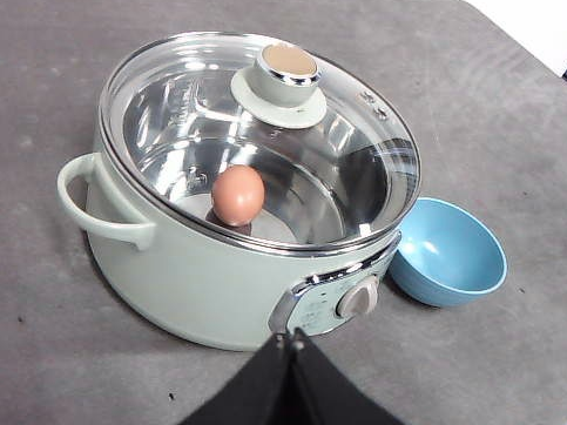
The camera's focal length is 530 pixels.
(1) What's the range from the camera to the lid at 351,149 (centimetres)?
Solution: It's 48cm away.
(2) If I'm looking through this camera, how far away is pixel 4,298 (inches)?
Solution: I'd estimate 15in.
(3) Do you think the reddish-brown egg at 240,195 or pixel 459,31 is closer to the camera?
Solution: The reddish-brown egg at 240,195 is in front.
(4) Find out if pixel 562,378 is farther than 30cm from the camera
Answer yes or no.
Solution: Yes
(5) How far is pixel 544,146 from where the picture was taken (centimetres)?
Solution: Looks like 80cm.
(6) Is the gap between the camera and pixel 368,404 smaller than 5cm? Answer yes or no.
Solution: No
